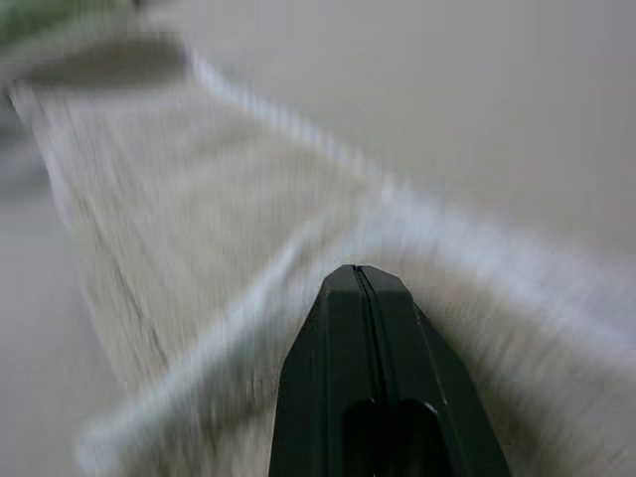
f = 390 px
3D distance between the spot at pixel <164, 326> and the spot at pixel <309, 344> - 6.3 cm
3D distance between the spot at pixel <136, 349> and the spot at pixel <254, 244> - 4.6 cm
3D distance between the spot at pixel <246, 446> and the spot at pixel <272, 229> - 6.7 cm
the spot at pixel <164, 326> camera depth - 11.5 cm
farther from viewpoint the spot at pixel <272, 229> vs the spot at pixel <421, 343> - the spot at pixel <272, 229>
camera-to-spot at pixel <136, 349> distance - 11.3 cm
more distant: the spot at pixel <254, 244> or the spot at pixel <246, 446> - the spot at pixel <254, 244>
